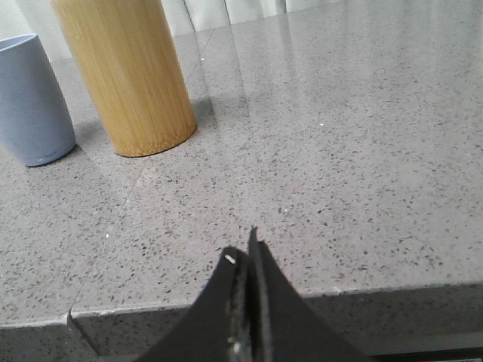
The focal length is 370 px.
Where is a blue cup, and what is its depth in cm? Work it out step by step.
Location: (31, 102)
Opposite edges: (12, 37), (44, 164)
Span in pixels = sqrt((44 - 12)**2 + (164 - 37)**2) = 131 px
True span ~ 12.3 cm
Depth = focal length * true span / span in pixels = 370 * 12.3 / 131 = 34.7 cm
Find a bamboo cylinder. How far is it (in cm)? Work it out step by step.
Location: (124, 72)
Opposite edges: (85, 84), (174, 49)
Span in pixels = sqrt((174 - 85)**2 + (84 - 49)**2) = 96 px
True span ~ 7.7 cm
Depth = focal length * true span / span in pixels = 370 * 7.7 / 96 = 29.7 cm
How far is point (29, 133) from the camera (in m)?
0.332
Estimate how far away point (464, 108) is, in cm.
27.8
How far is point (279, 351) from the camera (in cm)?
6.3
